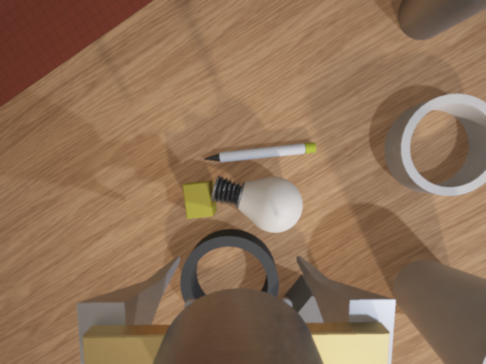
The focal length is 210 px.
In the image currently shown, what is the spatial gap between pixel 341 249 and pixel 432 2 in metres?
0.227

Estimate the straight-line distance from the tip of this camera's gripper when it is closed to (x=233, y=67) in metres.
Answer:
0.182

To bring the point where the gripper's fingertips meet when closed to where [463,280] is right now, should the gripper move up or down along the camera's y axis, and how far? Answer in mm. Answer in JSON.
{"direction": "down", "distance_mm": 23}

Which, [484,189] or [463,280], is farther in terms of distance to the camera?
[484,189]

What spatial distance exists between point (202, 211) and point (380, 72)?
0.731ft

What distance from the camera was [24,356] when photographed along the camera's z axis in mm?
247

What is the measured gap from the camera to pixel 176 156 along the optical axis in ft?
0.738

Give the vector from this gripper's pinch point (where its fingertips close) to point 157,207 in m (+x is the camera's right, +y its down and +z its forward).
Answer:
(-0.089, -0.030, 0.069)

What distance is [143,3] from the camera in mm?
1011

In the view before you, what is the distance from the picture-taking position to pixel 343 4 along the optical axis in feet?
0.686

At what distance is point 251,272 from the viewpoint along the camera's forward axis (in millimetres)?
232

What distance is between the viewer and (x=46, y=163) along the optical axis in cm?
22.9

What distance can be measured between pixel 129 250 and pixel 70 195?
0.087 metres

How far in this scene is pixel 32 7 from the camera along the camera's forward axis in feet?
3.367

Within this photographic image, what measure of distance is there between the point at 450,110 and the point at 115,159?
341mm

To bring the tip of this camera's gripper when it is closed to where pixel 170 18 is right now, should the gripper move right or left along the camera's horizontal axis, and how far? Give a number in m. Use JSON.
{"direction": "left", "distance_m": 0.069}

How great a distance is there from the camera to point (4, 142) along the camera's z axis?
229 millimetres

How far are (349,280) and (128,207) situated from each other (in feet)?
0.825

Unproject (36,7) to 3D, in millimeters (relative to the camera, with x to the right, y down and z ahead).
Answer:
(-990, -840, 1026)

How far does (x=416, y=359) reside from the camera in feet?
0.770

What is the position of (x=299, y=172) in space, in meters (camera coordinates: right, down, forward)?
(0.059, -0.010, 0.223)

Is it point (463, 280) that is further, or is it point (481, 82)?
point (481, 82)

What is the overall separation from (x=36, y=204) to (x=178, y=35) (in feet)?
0.772

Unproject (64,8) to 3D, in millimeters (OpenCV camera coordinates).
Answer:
(-852, -831, 1023)
